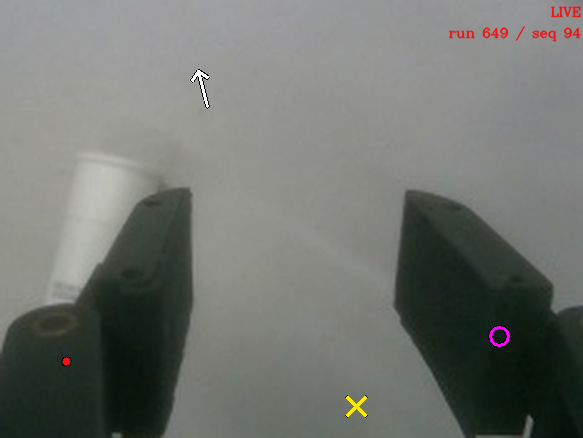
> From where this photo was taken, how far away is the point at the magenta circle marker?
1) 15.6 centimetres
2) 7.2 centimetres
2
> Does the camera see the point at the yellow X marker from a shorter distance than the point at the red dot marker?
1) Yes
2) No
2
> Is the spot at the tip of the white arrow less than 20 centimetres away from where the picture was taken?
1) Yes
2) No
1
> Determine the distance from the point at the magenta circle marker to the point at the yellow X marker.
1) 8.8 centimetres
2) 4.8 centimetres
1
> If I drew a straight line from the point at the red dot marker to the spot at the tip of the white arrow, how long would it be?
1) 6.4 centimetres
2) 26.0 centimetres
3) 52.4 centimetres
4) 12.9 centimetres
4
